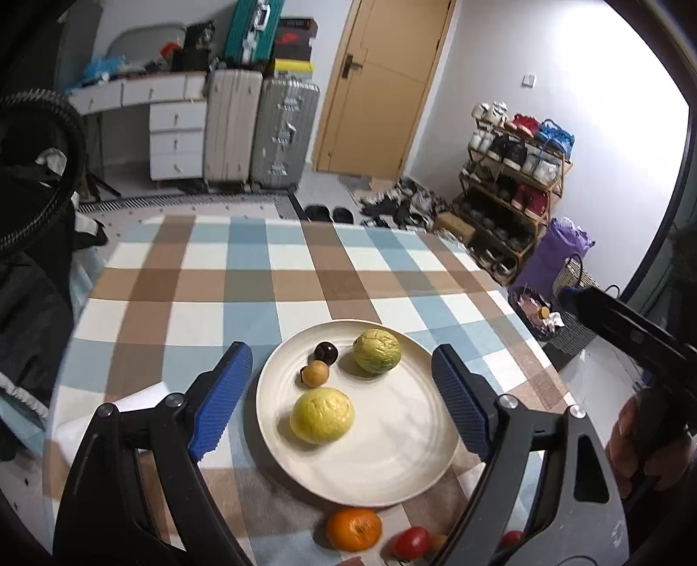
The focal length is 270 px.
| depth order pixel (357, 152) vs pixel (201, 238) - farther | Pixel (357, 152) |
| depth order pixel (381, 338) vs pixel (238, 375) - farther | Pixel (381, 338) |
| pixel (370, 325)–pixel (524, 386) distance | 10.0 in |
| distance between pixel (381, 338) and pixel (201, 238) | 12.6 in |
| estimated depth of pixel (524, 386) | 11.7 in |
